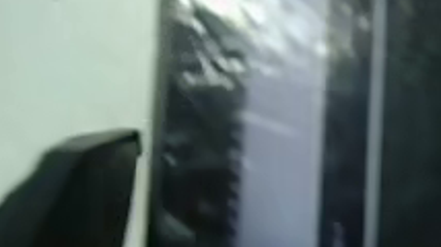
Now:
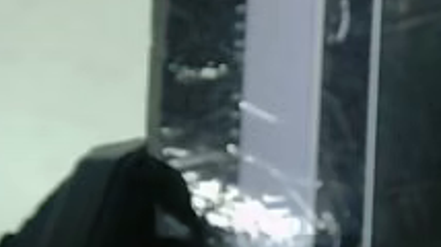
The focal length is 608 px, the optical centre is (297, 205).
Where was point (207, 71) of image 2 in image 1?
moved
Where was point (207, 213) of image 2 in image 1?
moved
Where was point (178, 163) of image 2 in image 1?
moved
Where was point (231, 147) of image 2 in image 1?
moved
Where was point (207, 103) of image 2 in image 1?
moved
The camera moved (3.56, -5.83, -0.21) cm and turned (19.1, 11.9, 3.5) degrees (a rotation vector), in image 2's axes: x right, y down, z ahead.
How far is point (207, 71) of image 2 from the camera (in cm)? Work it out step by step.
Match in image 1: it moved, so can't triangulate
Depth ≈ 9.6 cm
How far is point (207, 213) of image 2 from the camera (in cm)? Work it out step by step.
Match in image 1: it moved, so can't triangulate
Depth ≈ 9.4 cm
